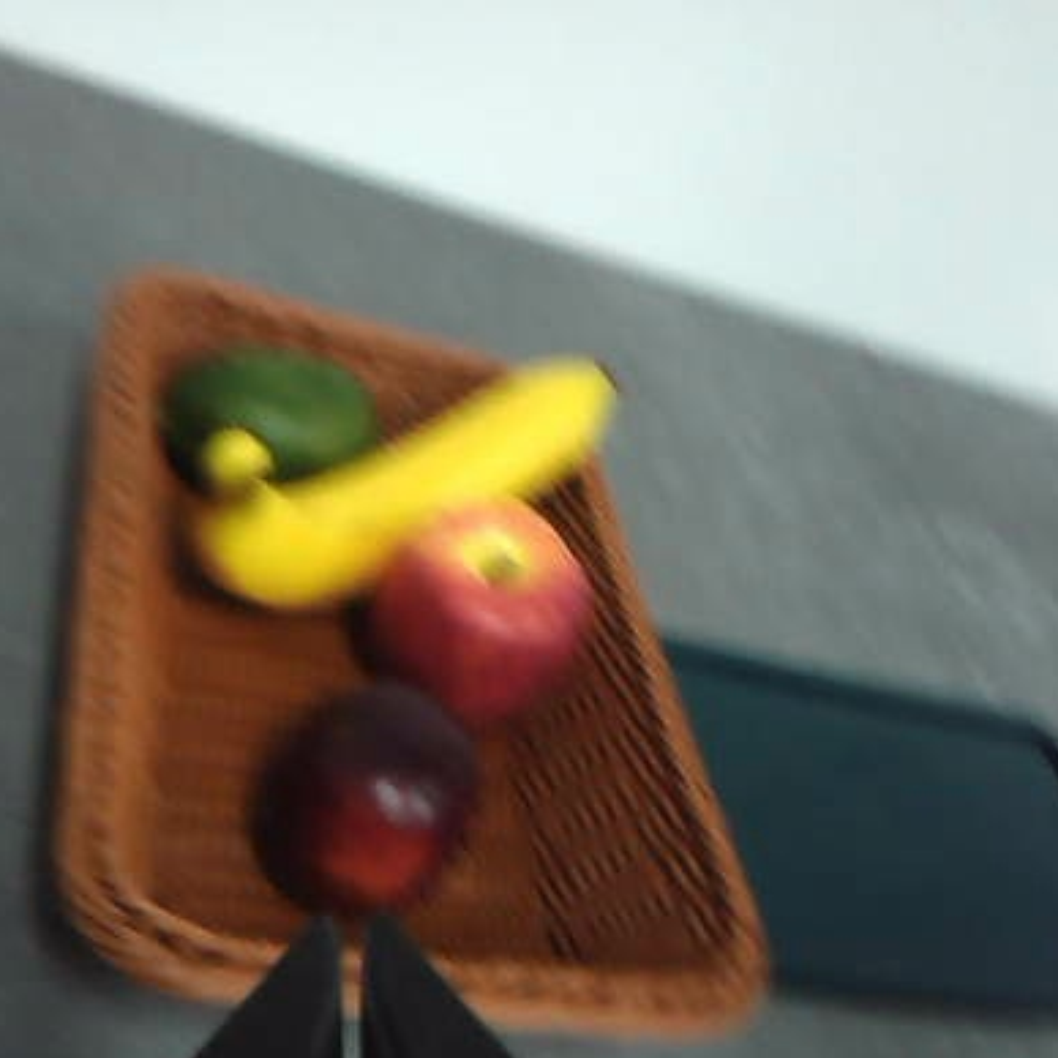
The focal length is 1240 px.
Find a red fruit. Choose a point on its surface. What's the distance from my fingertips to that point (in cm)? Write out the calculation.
Where the fingertips would meet: pixel (362, 953), depth ≈ 12.3 cm
Red fruit: pixel (484, 606), depth ≈ 38.3 cm
Ahead = object depth - fingertip depth = 38.3 - 12.3 = 26.0 cm
Right of the fingertips ≈ 4.0 cm
Down from the fingertips ≈ -4.5 cm
Distance = sqrt(ahead^2 + right^2 + down^2) = sqrt(26.0^2 + 4.0^2 + (-4.5)^2) = 26.7 cm
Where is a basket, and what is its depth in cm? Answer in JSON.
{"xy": [143, 685], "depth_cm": 35.3}
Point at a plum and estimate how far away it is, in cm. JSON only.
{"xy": [369, 794], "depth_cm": 32.5}
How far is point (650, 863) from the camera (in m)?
0.377
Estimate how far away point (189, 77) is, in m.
0.666
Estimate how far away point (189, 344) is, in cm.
45.5
